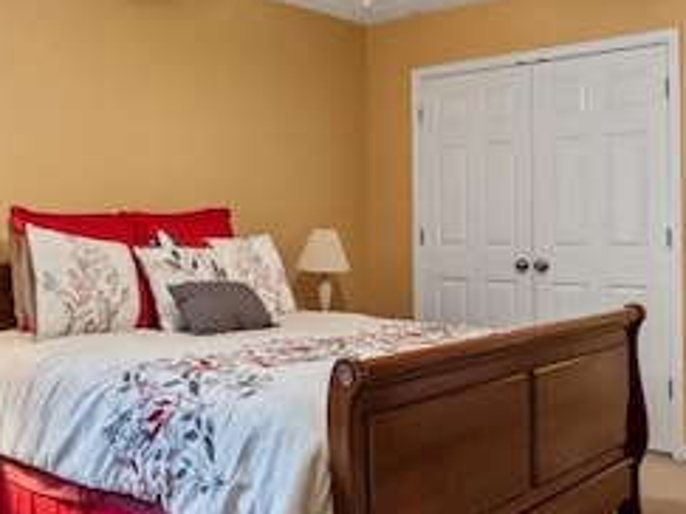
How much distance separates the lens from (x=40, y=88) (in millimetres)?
3868

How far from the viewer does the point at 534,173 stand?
4763 mm

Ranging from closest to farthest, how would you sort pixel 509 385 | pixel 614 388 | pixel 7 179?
1. pixel 509 385
2. pixel 614 388
3. pixel 7 179

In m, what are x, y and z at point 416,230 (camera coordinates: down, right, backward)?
(-0.18, 0.47, -5.34)

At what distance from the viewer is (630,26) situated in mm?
4327

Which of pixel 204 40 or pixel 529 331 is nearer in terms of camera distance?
pixel 529 331

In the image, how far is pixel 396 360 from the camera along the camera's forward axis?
213cm

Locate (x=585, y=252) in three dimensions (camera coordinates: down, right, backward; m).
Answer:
(-0.03, 1.33, -4.59)

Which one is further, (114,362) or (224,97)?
(224,97)

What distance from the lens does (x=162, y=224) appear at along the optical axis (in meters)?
4.06

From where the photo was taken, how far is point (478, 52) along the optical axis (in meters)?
4.96

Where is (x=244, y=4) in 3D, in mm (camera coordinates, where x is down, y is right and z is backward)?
(-1423, -547, -4742)

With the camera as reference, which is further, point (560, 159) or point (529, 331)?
point (560, 159)

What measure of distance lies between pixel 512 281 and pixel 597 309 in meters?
0.55

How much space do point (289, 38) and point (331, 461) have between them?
11.4 ft

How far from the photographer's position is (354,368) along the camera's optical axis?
6.50 ft

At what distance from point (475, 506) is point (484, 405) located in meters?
0.28

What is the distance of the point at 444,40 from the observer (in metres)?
5.13

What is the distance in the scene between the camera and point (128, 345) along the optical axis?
10.2ft

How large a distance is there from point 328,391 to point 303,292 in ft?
10.3

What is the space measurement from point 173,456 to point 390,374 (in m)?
0.67

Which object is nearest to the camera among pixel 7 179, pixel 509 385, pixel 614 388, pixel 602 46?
pixel 509 385

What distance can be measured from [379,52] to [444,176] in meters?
0.97
